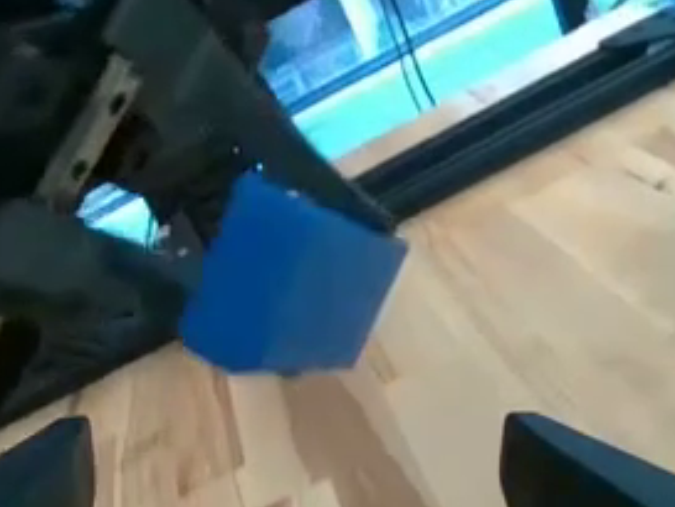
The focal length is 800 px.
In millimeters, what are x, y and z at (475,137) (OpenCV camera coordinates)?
(106, -90, 654)

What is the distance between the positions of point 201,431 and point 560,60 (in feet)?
1.448

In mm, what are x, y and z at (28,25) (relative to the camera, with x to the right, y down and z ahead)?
(-73, -54, 184)

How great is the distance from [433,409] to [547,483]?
33.3 cm

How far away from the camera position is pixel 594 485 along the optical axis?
0.086 meters

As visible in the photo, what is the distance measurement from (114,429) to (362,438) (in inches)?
7.80

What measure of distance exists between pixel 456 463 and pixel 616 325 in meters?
0.112

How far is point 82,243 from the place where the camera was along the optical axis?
182 mm

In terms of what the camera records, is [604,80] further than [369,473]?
Yes

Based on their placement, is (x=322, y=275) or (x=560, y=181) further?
(x=560, y=181)

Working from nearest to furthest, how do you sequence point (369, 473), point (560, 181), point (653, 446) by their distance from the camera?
point (653, 446)
point (369, 473)
point (560, 181)

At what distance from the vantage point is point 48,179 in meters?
0.193

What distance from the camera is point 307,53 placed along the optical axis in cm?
341.8

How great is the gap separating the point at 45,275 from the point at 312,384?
316 millimetres

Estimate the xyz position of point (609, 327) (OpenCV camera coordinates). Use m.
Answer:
(0.136, 0.039, 0.422)

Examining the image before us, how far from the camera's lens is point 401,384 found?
450 mm

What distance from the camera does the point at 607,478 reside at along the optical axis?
0.086 m

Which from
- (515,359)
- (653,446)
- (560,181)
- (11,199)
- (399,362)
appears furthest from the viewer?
(560,181)

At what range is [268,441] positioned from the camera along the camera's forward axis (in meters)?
0.454

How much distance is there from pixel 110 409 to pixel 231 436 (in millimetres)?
130

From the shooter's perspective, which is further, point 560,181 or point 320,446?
point 560,181

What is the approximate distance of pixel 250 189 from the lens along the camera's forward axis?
156 millimetres

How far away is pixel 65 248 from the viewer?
180 millimetres
